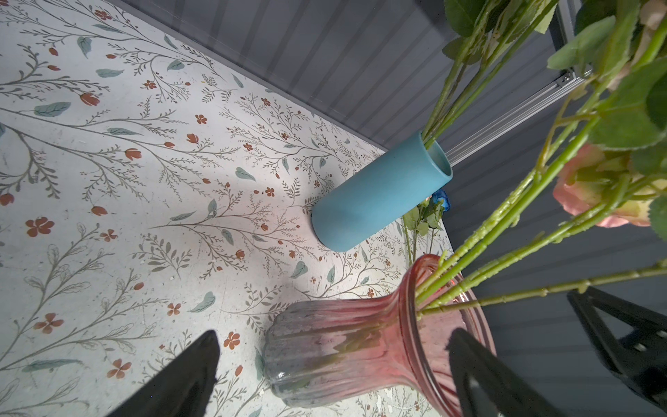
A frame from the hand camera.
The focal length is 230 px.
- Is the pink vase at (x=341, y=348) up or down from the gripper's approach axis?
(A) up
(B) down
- B
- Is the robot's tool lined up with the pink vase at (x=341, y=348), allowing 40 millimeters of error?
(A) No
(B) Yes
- A
